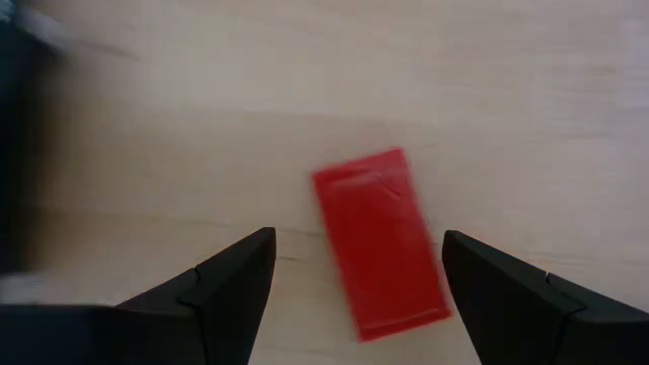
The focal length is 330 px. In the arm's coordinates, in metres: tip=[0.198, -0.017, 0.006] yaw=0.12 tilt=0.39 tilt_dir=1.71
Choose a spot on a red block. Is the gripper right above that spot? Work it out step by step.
Red block: at (379, 238)
Going straight down, the gripper lands at: (354, 237)
Offset right in the image ≈ 0.009 m
Offset up in the image ≈ 0.000 m
Image right, in the arm's axes = (cos(yaw), sin(yaw)) = (cos(0.12), sin(0.12)) = (0.993, 0.120)
Image up, in the arm's axes = (-sin(yaw), cos(yaw)) = (-0.120, 0.993)
Move = offset right × image right + offset up × image up = 0.009 × (0.993, 0.120) + 0.000 × (-0.120, 0.993) = (0.009, 0.001) m
New position = tip + move = (0.198, -0.017) + (0.009, 0.001) = (0.207, -0.016) m
Length of the move = √(0.009² + 0.001²) = 0.009 m
Lined up (within 0.02 m)? 0.009 < 0.02, so yes
